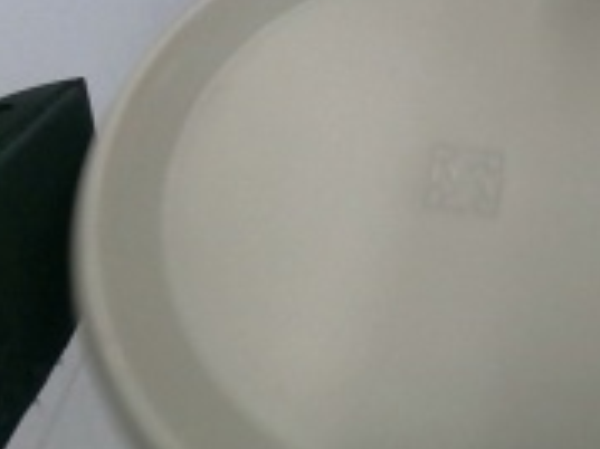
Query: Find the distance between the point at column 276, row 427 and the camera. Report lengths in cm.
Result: approx. 7.0 centimeters
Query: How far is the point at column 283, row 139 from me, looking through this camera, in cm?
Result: approx. 8.4 centimeters
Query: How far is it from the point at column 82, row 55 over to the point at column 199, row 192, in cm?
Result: approx. 22.3 centimeters
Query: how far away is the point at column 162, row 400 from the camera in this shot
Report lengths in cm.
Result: approx. 7.1 centimeters
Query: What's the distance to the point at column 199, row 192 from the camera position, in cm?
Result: approx. 8.3 centimeters
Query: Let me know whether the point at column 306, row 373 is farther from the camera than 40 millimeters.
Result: yes
